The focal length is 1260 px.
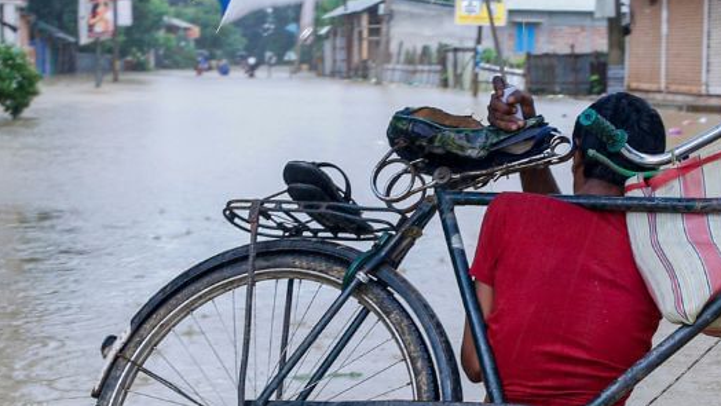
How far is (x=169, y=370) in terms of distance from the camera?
4.83 metres

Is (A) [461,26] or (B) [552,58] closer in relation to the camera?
(B) [552,58]

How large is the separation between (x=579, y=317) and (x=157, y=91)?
36.2 meters

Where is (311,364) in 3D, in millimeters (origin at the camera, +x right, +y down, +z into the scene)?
(-180, 611, 4816)

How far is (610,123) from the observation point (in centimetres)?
264

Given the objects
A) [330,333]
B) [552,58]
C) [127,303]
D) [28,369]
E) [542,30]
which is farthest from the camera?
[542,30]

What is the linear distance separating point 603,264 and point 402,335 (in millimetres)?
484

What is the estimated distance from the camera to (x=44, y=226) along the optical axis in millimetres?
8863

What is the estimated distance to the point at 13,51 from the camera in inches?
838

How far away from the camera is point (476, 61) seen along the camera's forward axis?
36.3 m

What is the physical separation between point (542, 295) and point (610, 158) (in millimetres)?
330

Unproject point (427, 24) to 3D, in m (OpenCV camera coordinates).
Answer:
(3.09, -8.16, 57.66)

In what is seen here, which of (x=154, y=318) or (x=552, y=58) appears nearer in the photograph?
(x=154, y=318)

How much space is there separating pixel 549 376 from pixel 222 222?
618cm

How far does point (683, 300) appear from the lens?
2552 millimetres

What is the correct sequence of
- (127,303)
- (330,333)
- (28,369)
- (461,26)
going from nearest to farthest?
(330,333), (28,369), (127,303), (461,26)

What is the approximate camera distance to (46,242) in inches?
320

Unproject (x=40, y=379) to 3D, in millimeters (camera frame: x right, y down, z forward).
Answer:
(-1185, 660, 4855)

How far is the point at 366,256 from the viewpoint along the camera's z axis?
2.89 metres

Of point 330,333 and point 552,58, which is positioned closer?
point 330,333

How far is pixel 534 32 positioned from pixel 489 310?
1797 inches

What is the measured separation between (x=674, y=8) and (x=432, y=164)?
2729cm

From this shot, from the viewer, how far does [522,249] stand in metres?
2.73
